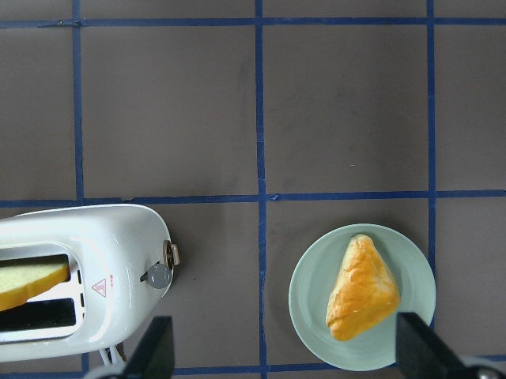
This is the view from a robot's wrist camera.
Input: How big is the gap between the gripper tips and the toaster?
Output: ~9 in
